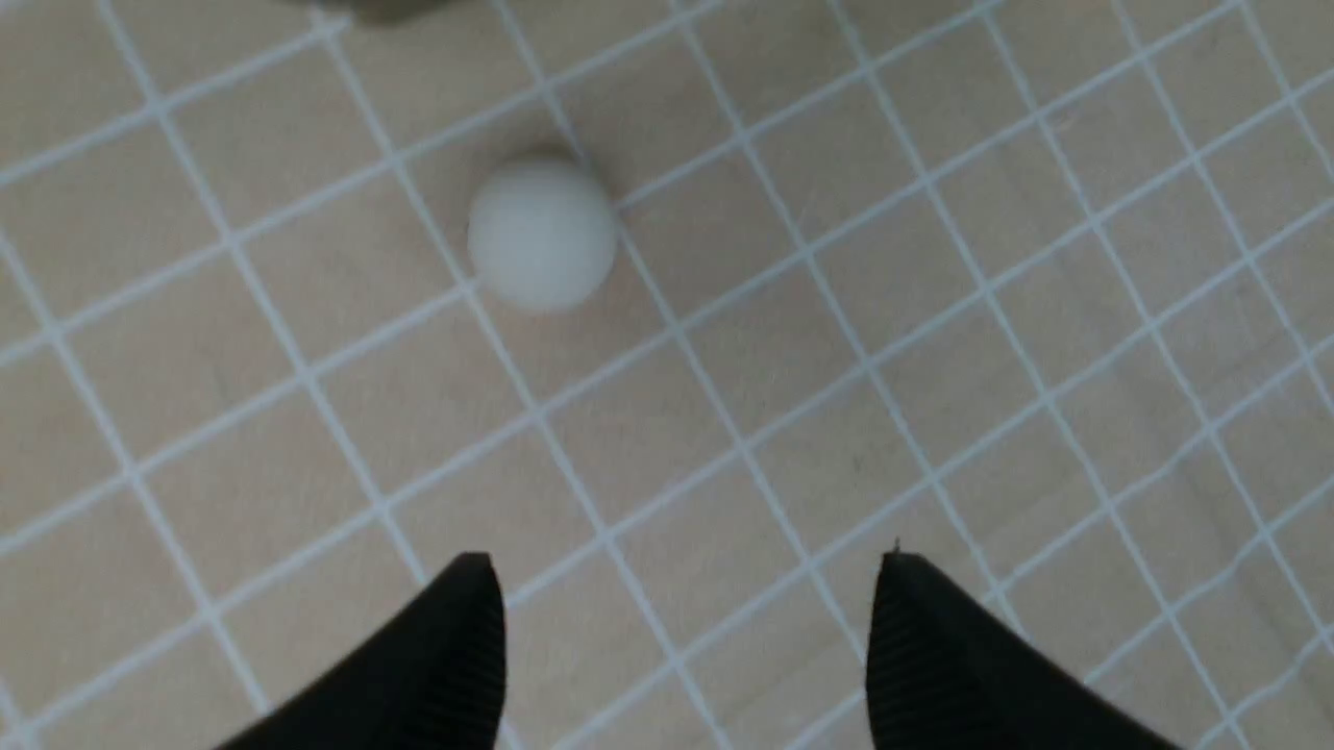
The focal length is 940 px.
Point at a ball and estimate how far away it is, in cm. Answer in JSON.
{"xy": [544, 217], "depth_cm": 23.6}
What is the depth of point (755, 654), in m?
0.272
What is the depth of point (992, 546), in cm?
29.4
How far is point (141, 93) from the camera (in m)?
0.252
